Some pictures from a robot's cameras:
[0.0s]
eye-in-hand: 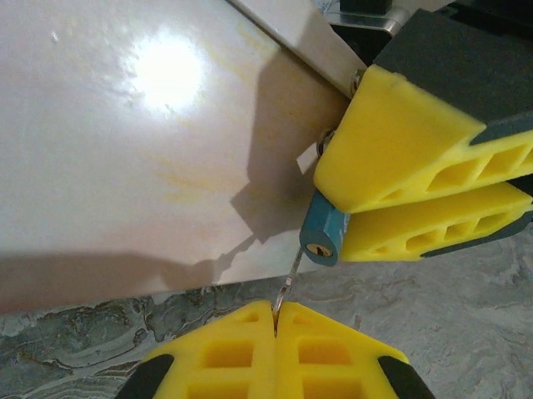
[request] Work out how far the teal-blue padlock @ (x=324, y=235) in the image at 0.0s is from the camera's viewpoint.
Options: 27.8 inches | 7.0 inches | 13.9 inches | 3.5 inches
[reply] 3.5 inches
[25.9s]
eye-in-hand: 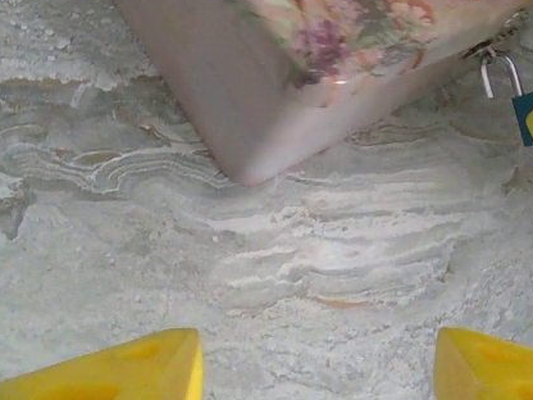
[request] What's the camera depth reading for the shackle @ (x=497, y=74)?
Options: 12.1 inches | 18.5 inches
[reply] 12.1 inches
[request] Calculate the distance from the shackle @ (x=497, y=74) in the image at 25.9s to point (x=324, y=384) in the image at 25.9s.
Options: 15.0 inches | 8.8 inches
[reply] 8.8 inches
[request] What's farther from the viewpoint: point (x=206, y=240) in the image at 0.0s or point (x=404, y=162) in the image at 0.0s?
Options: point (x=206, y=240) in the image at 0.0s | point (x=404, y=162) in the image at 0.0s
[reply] point (x=206, y=240) in the image at 0.0s
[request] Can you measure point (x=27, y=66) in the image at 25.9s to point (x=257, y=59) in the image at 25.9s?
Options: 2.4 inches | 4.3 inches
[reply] 4.3 inches
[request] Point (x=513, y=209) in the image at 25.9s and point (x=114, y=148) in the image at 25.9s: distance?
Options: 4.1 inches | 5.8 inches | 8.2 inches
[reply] 8.2 inches
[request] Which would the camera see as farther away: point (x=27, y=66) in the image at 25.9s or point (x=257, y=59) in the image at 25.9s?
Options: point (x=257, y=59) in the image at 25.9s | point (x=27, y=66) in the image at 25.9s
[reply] point (x=27, y=66) in the image at 25.9s
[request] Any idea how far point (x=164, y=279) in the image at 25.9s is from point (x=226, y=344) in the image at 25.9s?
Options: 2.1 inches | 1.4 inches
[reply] 1.4 inches
